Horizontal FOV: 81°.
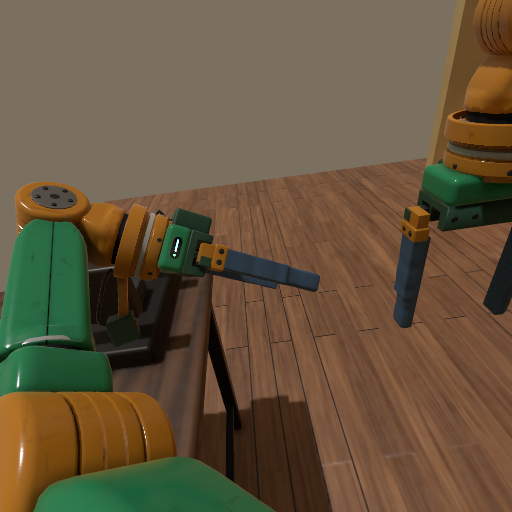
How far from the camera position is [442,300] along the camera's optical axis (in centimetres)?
190.3

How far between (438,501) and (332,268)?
147.0cm

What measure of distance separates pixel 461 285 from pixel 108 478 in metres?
2.378

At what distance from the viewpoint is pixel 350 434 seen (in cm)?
129.7

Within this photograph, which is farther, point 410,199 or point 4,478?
point 410,199

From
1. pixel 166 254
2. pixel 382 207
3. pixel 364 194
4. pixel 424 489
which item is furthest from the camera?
pixel 364 194

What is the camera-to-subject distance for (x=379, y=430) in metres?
1.298

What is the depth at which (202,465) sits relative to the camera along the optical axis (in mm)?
115

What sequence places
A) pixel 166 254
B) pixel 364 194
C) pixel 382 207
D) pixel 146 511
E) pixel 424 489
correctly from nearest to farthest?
1. pixel 146 511
2. pixel 166 254
3. pixel 424 489
4. pixel 382 207
5. pixel 364 194

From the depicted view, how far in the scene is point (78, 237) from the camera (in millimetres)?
228

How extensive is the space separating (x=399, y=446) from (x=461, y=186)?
1.405 m

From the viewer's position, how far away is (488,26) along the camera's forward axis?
17.7 centimetres

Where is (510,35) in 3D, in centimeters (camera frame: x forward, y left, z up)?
(16.1, -13.7, 11.9)

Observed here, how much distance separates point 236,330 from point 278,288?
477 millimetres

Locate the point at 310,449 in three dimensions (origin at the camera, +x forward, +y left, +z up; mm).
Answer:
(1265, -230, -817)

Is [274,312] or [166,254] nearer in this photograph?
[166,254]

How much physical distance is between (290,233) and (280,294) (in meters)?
0.893

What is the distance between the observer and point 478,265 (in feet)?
7.060

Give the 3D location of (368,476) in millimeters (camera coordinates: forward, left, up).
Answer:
(1162, -437, -856)

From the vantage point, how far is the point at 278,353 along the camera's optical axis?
170.0 centimetres

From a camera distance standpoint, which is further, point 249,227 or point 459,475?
point 249,227

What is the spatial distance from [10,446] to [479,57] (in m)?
3.437

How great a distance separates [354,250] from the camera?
249.3 centimetres
